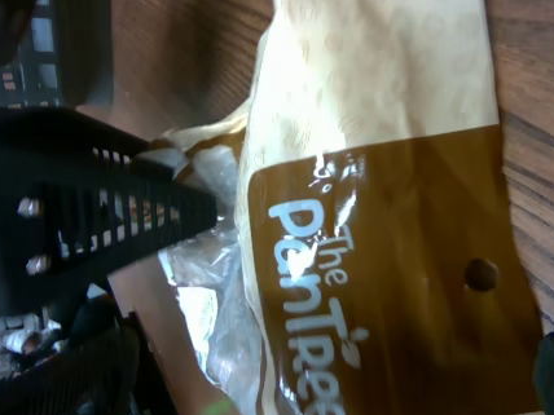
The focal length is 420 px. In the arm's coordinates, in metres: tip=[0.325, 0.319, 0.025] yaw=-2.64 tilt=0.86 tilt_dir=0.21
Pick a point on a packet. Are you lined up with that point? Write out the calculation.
Packet: at (390, 296)
Spot straight below the gripper: (372, 336)
Error right in the image: about 0.001 m
Error up in the image: about 0.008 m
Image right, in the arm's axes = (cos(yaw), sin(yaw)) = (cos(-2.64), sin(-2.64)) = (-0.877, -0.481)
Image up, in the arm's axes = (-sin(yaw), cos(yaw)) = (0.481, -0.877)
Move = error right * image right + error up * image up = 0.001 * (-0.877, -0.481) + 0.008 * (0.481, -0.877) = (0.003, -0.007) m
Goal = tip + move = (0.325, 0.319) + (0.003, -0.007) = (0.328, 0.312) m
Length of the move = sqrt(0.003^2 + (-0.007)^2) = 0.008 m
Lined up (within 0.02 m)? 0.008 < 0.02, so yes
